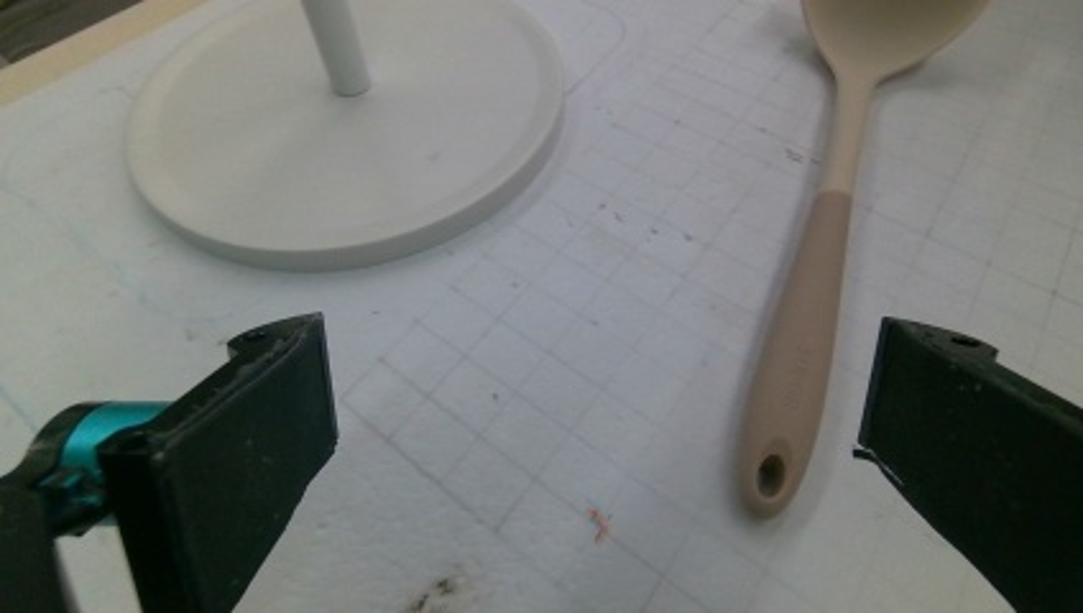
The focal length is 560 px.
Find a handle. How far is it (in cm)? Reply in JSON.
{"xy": [787, 392], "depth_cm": 18.2}
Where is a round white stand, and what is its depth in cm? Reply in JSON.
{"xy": [310, 180], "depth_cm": 24.2}
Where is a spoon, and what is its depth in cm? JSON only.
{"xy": [874, 34], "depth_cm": 28.2}
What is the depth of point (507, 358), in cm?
20.6
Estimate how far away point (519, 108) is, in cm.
26.5
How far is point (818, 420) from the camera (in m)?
0.181
